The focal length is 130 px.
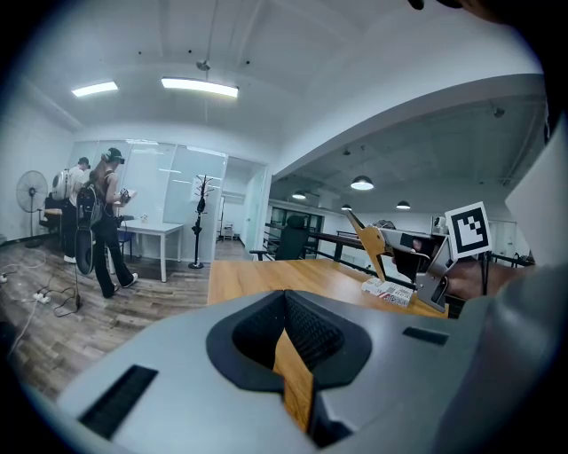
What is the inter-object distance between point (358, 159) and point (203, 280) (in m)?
4.810

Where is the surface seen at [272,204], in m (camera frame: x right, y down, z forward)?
(-0.602, -1.063, 6.368)

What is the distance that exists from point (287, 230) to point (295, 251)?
0.427m

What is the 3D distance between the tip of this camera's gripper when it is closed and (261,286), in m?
0.563

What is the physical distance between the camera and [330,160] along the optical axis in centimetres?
387.1

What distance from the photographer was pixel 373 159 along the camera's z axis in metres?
3.163

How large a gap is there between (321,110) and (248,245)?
12.175 feet

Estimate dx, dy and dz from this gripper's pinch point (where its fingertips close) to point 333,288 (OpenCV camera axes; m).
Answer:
(0.255, 0.291, 0.567)

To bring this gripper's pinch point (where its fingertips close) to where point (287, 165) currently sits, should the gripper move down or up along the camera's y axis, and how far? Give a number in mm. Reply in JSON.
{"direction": "up", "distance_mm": 1364}

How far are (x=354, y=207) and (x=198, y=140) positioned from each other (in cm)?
607.8

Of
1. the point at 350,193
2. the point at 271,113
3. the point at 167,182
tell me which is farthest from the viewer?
the point at 350,193

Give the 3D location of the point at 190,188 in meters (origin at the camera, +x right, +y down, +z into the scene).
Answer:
(-2.138, -0.857, 2.593)

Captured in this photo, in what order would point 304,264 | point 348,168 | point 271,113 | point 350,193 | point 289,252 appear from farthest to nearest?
point 350,193, point 348,168, point 271,113, point 289,252, point 304,264

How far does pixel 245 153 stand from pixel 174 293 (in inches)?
128.66

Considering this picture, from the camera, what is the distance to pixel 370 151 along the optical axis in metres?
2.875

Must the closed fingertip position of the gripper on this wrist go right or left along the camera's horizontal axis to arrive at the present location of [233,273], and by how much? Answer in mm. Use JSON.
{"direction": "left", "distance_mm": 295}

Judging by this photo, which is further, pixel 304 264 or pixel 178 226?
pixel 178 226

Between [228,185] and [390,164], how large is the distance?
5.636m

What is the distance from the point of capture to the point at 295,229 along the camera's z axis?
5.947ft

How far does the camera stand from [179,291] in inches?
61.69

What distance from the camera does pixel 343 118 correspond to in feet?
4.518

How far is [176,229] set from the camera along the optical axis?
6.962 feet

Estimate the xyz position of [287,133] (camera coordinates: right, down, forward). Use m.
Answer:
(0.066, -2.404, 3.053)

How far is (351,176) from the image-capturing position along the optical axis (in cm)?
454.7

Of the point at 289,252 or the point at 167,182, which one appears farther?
the point at 167,182

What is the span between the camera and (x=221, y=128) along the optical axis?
270.8 cm

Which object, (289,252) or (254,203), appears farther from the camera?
(254,203)
